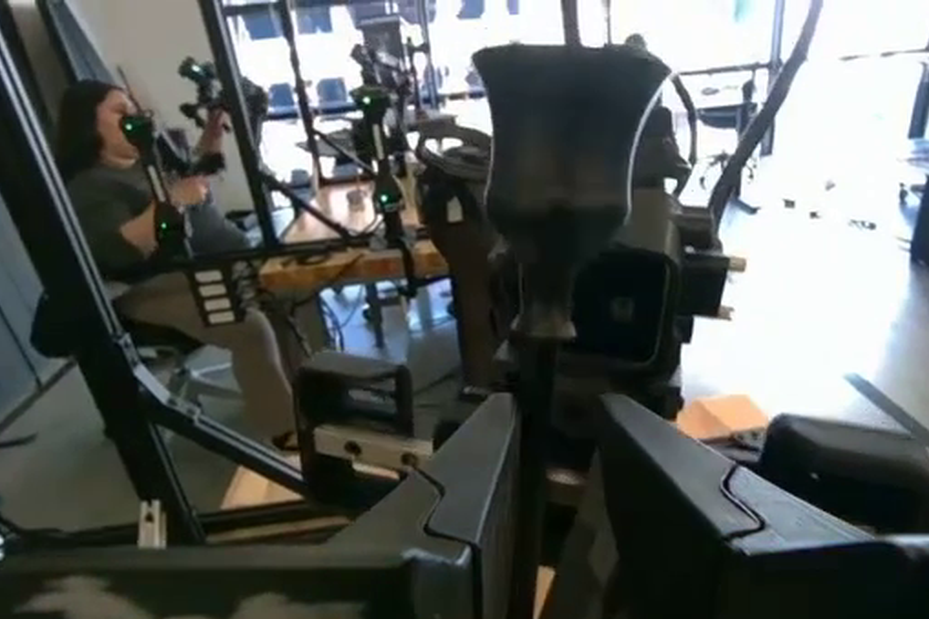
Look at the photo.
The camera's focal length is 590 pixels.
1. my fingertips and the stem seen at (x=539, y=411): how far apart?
6mm
